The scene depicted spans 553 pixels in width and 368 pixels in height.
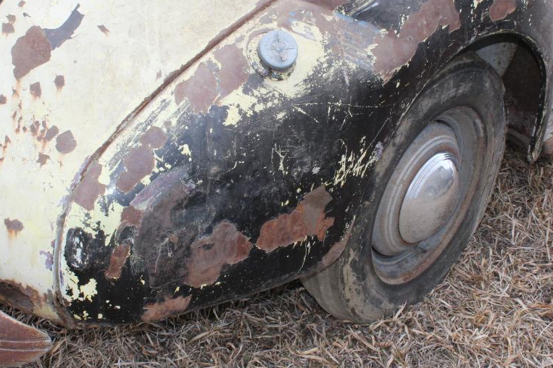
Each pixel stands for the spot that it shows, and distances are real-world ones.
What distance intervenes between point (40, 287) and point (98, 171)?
27 cm

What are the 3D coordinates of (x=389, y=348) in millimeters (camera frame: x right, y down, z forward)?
(344, 500, 2115)

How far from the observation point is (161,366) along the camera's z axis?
79.5 inches

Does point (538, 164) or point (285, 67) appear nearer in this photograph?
point (285, 67)

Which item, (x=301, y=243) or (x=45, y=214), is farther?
(x=301, y=243)

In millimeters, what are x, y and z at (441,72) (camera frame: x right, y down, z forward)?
(406, -277, 1699)

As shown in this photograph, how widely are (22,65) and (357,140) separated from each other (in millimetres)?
709

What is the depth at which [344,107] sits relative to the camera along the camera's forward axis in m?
1.42

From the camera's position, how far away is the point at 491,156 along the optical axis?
2186mm

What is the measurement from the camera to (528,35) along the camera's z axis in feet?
5.90

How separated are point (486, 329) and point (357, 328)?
43 centimetres

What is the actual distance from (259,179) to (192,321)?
3.03ft

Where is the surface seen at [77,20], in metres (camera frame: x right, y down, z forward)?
(-0.40, -0.33, 1.34)

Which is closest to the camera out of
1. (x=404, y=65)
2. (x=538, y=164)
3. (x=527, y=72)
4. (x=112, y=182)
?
(x=112, y=182)

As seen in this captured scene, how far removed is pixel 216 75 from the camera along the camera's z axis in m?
1.31

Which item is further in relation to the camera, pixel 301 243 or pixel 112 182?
pixel 301 243

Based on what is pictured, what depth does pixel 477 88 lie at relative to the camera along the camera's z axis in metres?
1.90

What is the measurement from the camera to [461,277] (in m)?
2.40

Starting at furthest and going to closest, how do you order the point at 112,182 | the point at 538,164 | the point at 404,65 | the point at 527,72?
the point at 538,164
the point at 527,72
the point at 404,65
the point at 112,182

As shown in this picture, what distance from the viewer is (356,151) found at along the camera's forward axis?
149 cm

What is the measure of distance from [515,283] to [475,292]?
170 millimetres

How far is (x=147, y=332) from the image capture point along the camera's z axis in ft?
6.86

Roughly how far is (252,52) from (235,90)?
0.09m
